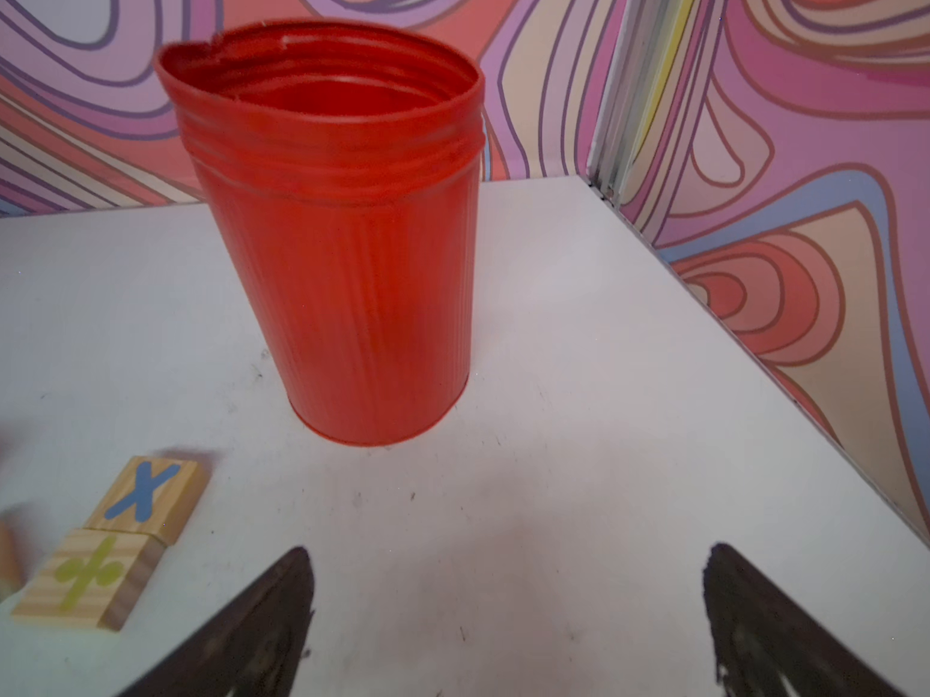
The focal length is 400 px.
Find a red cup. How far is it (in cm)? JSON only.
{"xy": [310, 211], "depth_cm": 12.2}
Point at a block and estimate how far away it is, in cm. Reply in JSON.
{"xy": [86, 589], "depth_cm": 14.9}
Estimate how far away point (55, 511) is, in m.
0.178
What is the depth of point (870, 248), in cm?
26.9
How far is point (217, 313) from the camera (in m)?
0.265
